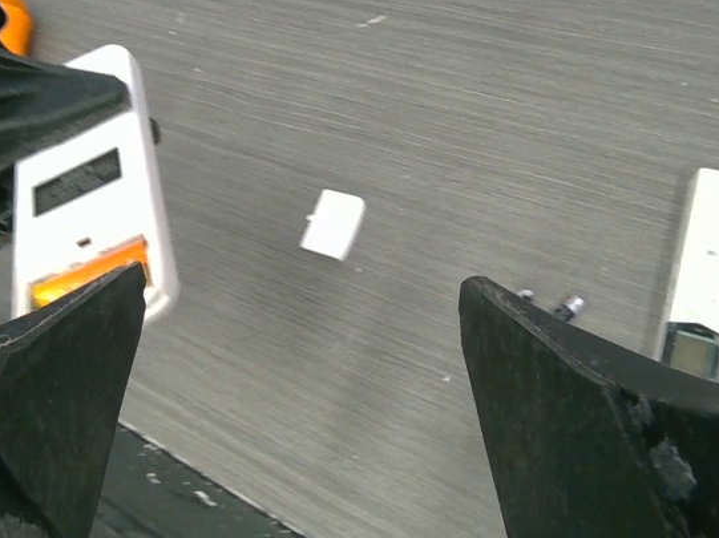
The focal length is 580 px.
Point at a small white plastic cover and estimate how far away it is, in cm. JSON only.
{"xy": [340, 209], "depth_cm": 43.1}
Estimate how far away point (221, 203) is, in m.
0.464
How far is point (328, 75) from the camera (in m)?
0.477
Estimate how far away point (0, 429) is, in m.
0.082
